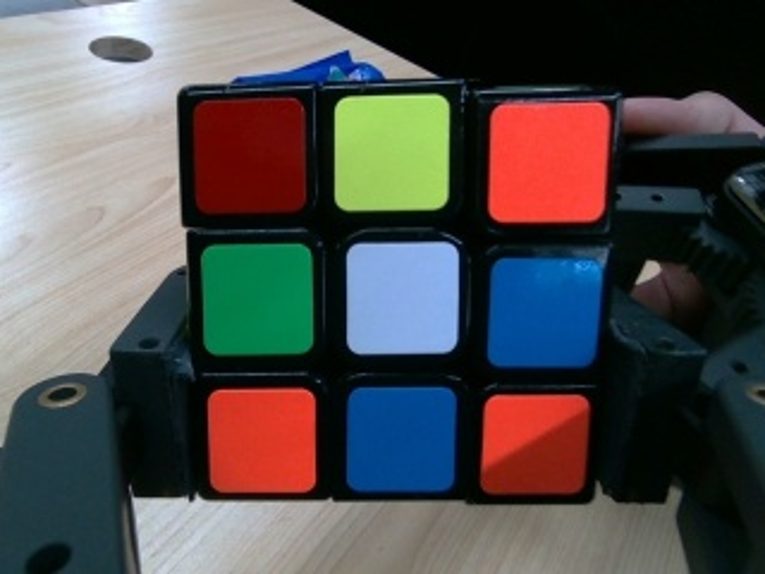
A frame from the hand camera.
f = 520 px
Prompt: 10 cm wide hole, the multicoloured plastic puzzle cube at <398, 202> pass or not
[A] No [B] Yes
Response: [B] Yes

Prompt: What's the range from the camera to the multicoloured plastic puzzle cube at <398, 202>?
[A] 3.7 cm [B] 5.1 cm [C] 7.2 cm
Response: [C] 7.2 cm

